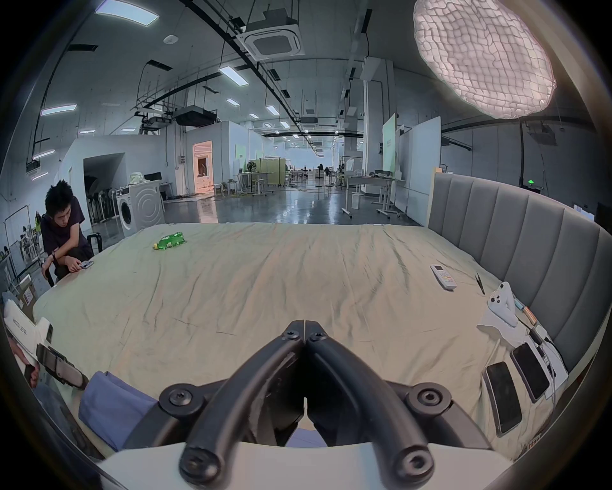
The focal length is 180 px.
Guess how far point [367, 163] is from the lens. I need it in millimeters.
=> About 5191 mm from the camera.
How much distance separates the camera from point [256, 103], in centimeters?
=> It's roughly 575.0 cm from the lens.
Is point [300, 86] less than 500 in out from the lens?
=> Yes.
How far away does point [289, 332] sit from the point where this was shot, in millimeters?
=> It's roughly 90 mm from the lens.
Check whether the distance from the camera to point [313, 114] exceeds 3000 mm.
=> Yes.
